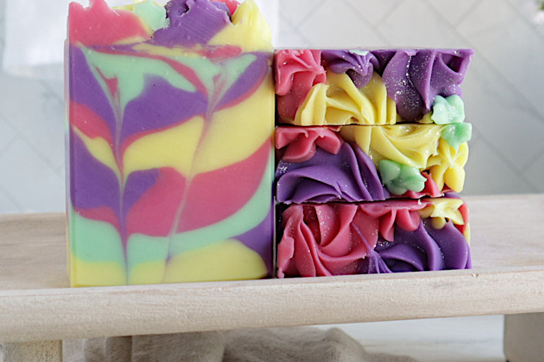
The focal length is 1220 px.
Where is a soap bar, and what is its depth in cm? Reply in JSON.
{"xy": [168, 142], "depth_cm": 36.8}
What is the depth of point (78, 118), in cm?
36.5
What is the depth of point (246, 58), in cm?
37.0
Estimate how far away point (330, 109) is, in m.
0.377
